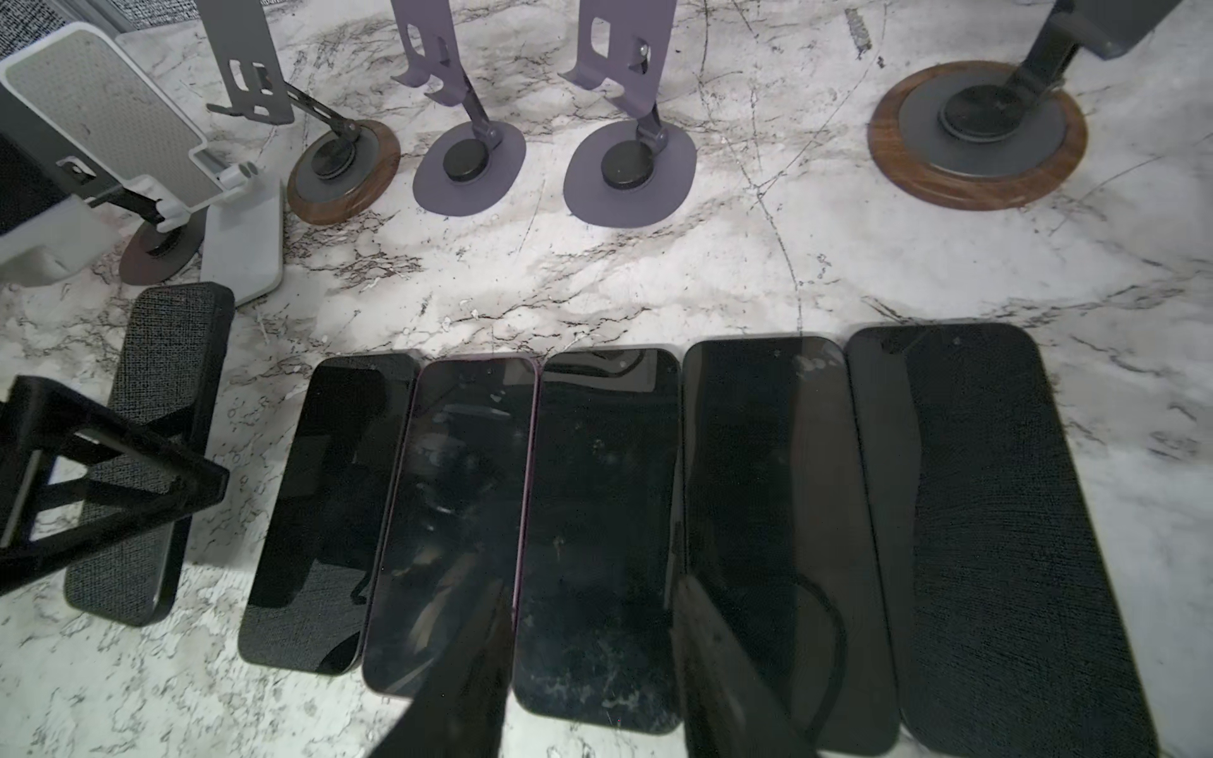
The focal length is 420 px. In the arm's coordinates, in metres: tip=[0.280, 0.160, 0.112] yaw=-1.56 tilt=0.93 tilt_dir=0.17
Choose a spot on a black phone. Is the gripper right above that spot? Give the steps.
Black phone: pixel (452, 538)
Spot straight below the gripper: (632, 593)
Offset right in the image ≈ -0.084 m
Offset up in the image ≈ 0.022 m
Image right, in the arm's axes = (cos(yaw), sin(yaw)) = (cos(-1.56), sin(-1.56)) = (0.011, -1.000)
Image up, in the arm's axes = (-sin(yaw), cos(yaw)) = (1.000, 0.011)
Move = offset right × image right + offset up × image up = -0.084 × (0.011, -1.000) + 0.022 × (1.000, 0.011) = (0.021, 0.084) m
New position = tip + move = (0.280, 0.160) + (0.021, 0.084) = (0.301, 0.244) m
Distance to move = √(0.021² + 0.084²) = 0.087 m
Lined up (within 0.02 m)? 0.087 ≥ 0.02, so no
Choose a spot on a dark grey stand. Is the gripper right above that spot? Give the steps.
Dark grey stand: pixel (469, 167)
Spot straight below the gripper: (632, 593)
Offset right in the image ≈ -0.097 m
Offset up in the image ≈ 0.245 m
Image right, in the arm's axes = (cos(yaw), sin(yaw)) = (cos(-1.56), sin(-1.56)) = (0.011, -1.000)
Image up, in the arm's axes = (-sin(yaw), cos(yaw)) = (1.000, 0.011)
Move = offset right × image right + offset up × image up = -0.097 × (0.011, -1.000) + 0.245 × (1.000, 0.011) = (0.244, 0.100) m
New position = tip + move = (0.280, 0.160) + (0.244, 0.100) = (0.524, 0.260) m
Distance to move = √(0.244² + 0.100²) = 0.264 m
Lined up (within 0.02 m)? 0.264 ≥ 0.02, so no
